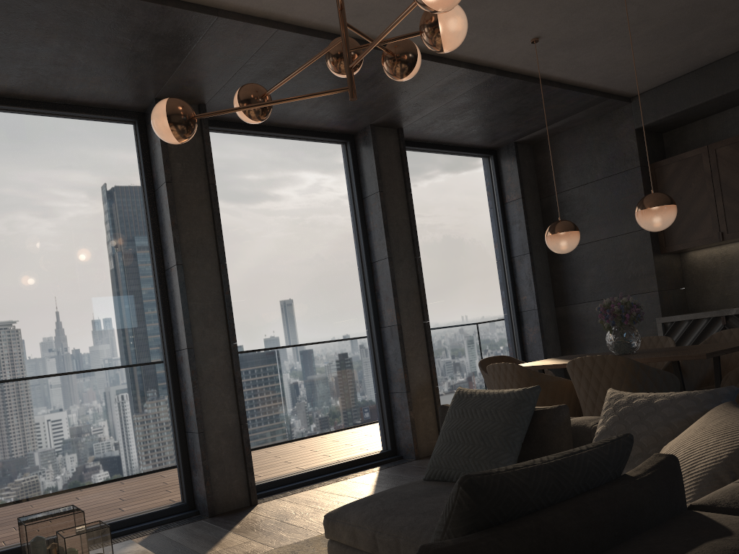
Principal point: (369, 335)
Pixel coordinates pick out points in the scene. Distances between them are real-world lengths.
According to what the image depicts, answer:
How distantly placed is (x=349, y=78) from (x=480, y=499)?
1993 millimetres

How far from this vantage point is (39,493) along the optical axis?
415 cm

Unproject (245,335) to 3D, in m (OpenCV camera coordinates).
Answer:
(-1.00, 0.00, 5.10)

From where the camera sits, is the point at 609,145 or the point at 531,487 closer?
the point at 531,487

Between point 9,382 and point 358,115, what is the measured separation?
133 inches

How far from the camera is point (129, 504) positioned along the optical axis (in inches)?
176

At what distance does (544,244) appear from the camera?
6974mm

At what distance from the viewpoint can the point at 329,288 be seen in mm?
5607

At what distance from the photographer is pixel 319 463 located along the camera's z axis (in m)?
5.38

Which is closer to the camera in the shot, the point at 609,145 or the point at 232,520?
the point at 232,520

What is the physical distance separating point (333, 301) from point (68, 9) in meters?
2.97

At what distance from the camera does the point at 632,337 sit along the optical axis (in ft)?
13.4

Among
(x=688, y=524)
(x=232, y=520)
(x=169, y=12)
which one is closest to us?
(x=688, y=524)

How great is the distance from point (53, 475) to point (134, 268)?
60.0 inches

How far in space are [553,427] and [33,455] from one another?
333cm

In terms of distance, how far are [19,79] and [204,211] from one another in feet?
4.57

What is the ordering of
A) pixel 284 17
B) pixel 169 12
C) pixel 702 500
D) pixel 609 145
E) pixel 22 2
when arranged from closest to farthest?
pixel 702 500
pixel 22 2
pixel 169 12
pixel 284 17
pixel 609 145

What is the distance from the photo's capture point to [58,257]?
14.3 feet

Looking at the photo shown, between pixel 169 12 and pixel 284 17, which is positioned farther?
pixel 284 17

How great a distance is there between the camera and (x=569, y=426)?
2699 mm

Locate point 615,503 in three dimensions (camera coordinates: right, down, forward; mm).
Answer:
(503, 342, 1300)

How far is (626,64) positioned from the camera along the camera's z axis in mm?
5222

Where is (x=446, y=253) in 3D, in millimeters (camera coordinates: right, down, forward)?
(780, -831, 6470)
